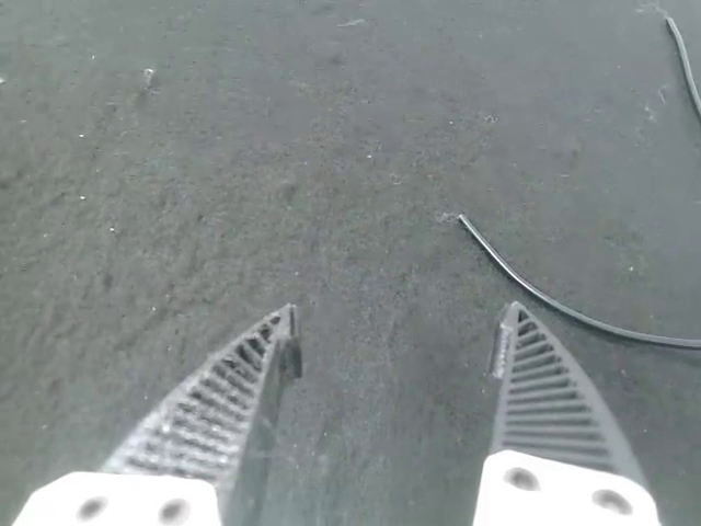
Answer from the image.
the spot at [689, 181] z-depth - 9.1 inches
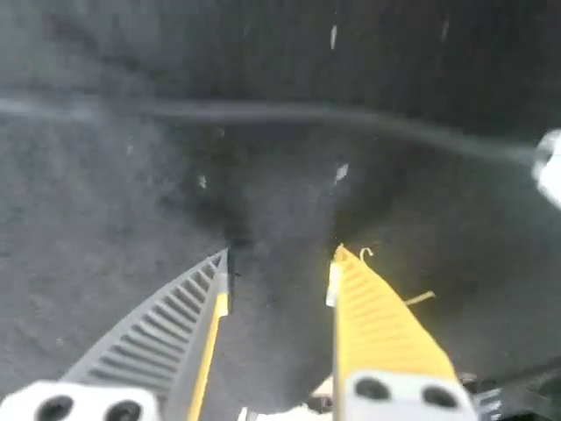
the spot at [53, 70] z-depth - 3.8 inches
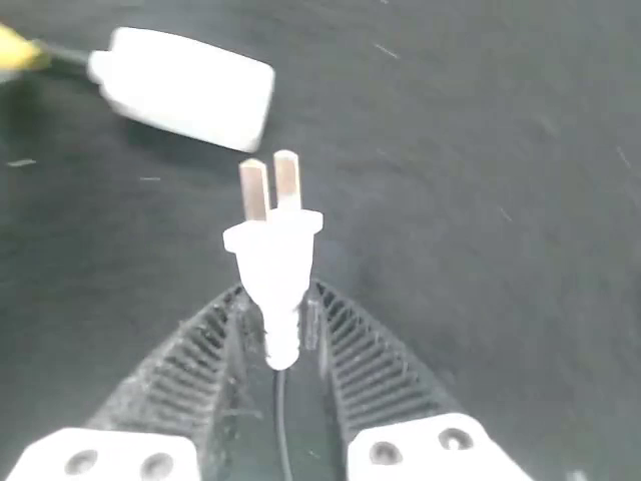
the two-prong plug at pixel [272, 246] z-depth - 4.4 inches
